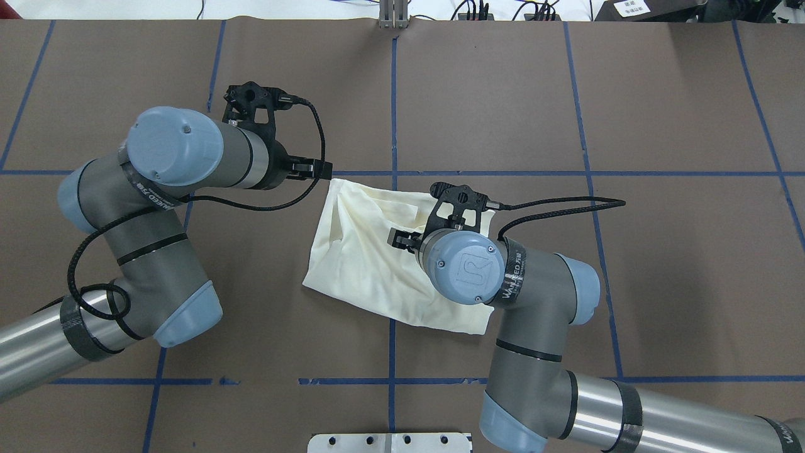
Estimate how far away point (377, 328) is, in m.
0.789
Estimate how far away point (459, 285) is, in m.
0.455
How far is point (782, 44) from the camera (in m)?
1.028
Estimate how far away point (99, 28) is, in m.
1.024
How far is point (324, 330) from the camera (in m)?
0.788
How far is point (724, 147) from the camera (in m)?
0.930
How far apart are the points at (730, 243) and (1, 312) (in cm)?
136.1
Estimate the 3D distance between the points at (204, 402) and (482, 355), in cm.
48.0
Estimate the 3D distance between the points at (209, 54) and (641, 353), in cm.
108.2
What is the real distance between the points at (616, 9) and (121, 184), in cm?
116.9
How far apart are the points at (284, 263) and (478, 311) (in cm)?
36.9
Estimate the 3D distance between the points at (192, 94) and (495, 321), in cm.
80.2
